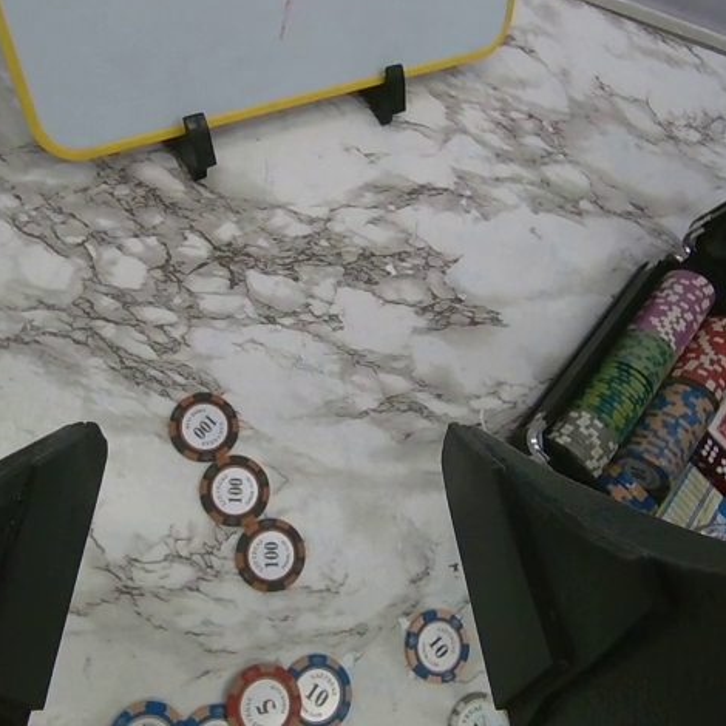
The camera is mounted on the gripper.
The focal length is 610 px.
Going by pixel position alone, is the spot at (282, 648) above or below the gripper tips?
Below.
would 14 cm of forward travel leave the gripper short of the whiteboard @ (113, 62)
Yes.
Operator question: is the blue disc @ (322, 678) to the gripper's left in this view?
No.
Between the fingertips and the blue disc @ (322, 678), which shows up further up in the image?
The fingertips.
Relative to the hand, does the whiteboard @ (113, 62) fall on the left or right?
Left.
